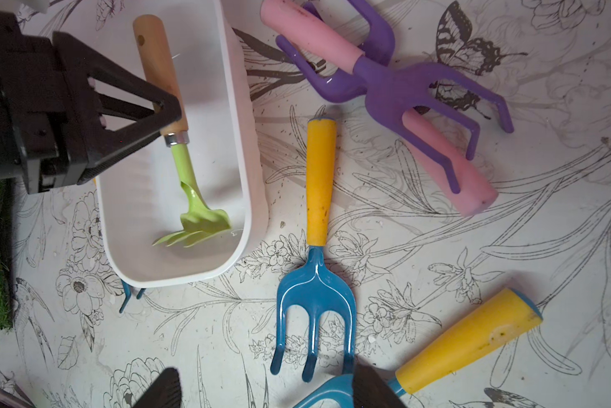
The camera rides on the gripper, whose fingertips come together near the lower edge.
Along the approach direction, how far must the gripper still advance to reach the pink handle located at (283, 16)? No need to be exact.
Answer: 0.22 metres
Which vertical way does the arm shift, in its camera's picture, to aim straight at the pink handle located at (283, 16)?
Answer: up
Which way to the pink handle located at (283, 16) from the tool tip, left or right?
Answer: right
